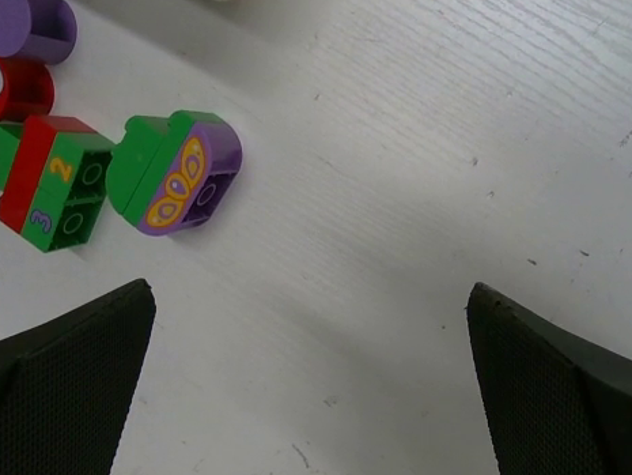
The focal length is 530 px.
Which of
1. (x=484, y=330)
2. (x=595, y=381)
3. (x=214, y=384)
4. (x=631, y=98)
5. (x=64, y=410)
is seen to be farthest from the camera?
(x=214, y=384)

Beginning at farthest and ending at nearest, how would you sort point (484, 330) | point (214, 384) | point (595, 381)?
1. point (214, 384)
2. point (484, 330)
3. point (595, 381)

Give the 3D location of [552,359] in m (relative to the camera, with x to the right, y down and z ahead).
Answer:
(0.042, 0.022, 0.092)

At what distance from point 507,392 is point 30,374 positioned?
9.4cm

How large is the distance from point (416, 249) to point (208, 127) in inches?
4.54

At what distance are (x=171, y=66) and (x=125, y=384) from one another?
198 mm

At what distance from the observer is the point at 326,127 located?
0.260m

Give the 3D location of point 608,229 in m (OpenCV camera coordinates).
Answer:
(0.128, -0.004, 0.227)

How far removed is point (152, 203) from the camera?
26.2cm

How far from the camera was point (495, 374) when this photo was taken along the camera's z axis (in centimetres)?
12.3

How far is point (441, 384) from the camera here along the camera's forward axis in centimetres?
26.2

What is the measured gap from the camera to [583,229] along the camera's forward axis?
0.757 ft

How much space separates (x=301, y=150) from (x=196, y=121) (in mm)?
52

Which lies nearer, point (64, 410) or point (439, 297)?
point (64, 410)

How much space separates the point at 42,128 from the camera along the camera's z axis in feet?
0.920

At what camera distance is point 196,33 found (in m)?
0.274

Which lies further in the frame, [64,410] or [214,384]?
[214,384]

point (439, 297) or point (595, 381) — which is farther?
point (439, 297)

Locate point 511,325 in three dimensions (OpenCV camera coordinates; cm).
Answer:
(4.2, 1.9, 11.3)

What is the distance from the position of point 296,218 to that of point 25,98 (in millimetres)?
160

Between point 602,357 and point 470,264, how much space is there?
15.8 centimetres

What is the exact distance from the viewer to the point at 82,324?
0.111 m

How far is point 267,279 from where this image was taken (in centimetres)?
28.4
